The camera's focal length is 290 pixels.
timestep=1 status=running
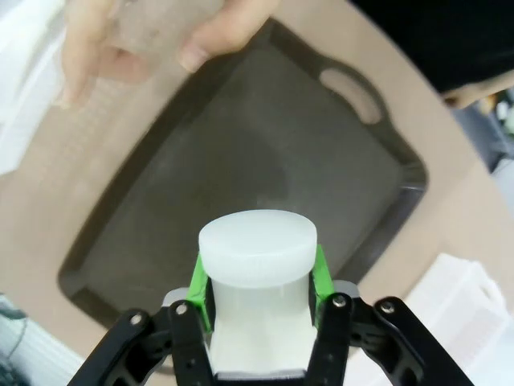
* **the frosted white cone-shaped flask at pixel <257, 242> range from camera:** 0.120 meters
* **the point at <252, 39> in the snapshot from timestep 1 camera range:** 0.267 meters
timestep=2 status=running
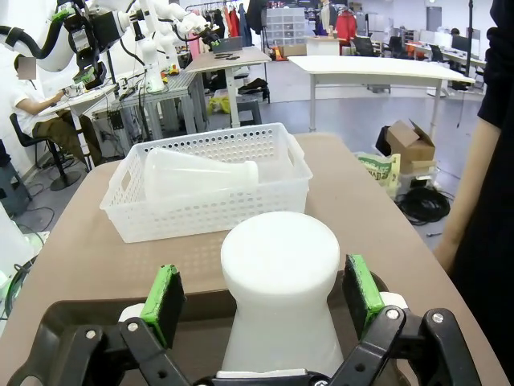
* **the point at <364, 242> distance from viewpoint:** 0.362 meters
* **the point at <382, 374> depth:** 0.212 meters
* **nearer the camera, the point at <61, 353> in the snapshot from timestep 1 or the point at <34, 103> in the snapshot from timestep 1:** the point at <34, 103> in the snapshot from timestep 1
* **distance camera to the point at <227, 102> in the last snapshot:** 3.524 meters
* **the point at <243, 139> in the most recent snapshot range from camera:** 0.526 meters
